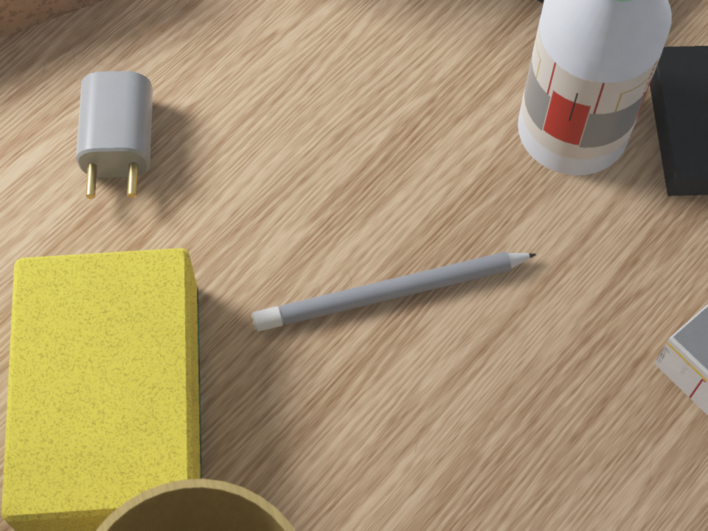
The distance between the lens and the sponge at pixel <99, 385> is 20 inches.
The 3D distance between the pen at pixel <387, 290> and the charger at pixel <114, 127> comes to 6 inches.
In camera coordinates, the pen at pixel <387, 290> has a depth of 22 inches.
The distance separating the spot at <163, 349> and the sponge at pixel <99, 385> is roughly 1 inch.
